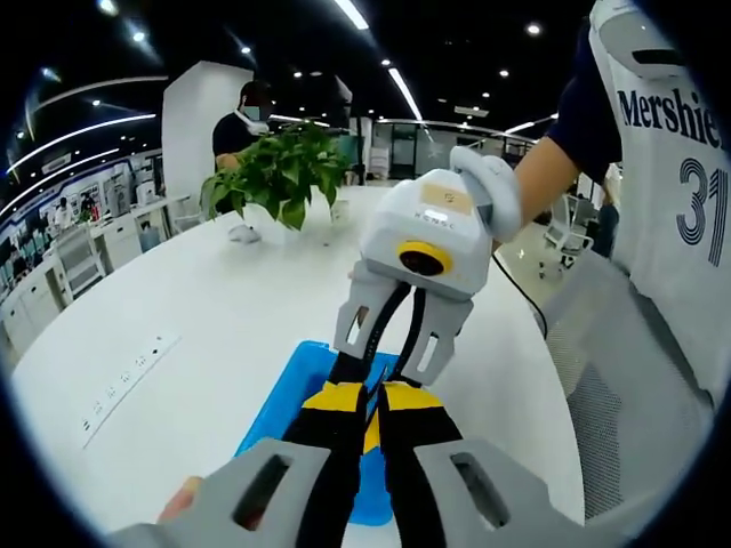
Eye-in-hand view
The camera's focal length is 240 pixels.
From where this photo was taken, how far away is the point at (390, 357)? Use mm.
234mm
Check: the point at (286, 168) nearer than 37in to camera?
yes
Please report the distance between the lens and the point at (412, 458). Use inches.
2.0in
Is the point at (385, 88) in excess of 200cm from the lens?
yes
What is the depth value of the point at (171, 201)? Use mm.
2045mm
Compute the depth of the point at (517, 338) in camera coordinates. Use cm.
32.2cm
